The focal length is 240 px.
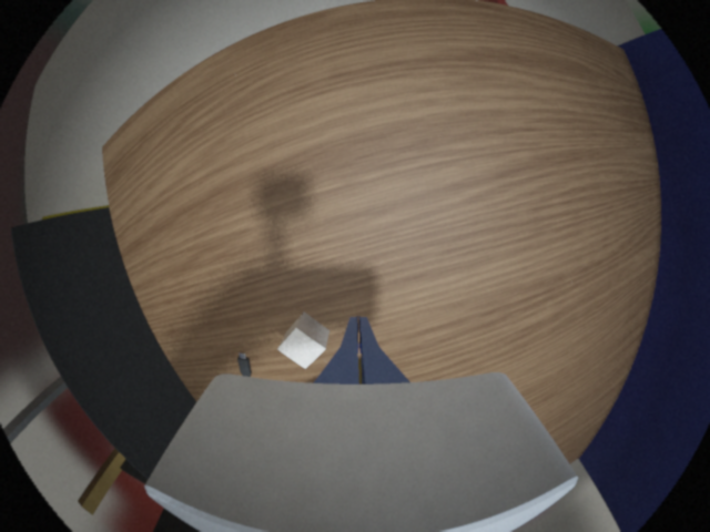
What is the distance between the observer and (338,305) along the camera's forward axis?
21.4cm

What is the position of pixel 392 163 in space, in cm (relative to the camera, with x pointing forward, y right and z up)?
(18.1, 3.0, 8.3)

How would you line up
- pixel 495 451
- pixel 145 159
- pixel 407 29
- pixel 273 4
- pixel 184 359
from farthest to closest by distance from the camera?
pixel 273 4, pixel 184 359, pixel 145 159, pixel 407 29, pixel 495 451

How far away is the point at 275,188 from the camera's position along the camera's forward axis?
188 mm

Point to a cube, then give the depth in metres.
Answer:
(304, 340), 0.191 metres

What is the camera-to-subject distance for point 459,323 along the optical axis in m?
0.22

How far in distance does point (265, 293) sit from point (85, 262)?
1.682 feet

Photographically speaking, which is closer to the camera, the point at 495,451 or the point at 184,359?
the point at 495,451

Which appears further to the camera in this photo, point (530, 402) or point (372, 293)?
point (530, 402)

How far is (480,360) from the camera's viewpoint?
231 millimetres

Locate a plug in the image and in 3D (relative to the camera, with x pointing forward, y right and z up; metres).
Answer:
(244, 365), at (0.230, -0.121, -0.108)

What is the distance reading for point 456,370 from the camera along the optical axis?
234 mm

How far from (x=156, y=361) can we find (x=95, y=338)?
7.35 inches

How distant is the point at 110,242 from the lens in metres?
0.37

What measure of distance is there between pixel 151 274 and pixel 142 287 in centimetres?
3.1

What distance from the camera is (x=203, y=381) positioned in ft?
0.83

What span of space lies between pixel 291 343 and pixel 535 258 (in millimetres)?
249

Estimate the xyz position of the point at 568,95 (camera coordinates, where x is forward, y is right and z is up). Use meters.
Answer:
(0.145, 0.242, 0.193)

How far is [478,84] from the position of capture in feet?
0.51
